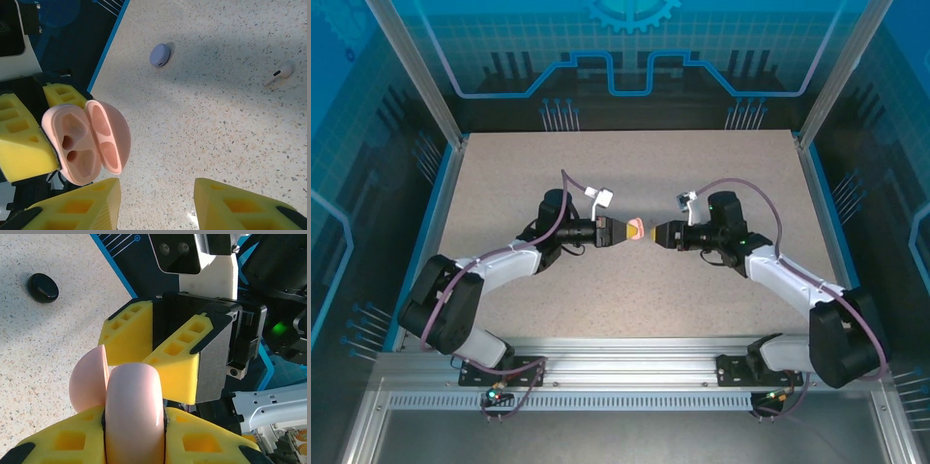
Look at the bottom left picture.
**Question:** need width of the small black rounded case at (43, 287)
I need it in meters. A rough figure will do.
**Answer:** 0.05 meters

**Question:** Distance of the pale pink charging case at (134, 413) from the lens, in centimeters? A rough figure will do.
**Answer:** 7 centimeters

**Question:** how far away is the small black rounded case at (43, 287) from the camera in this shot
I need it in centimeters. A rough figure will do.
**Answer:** 33 centimeters

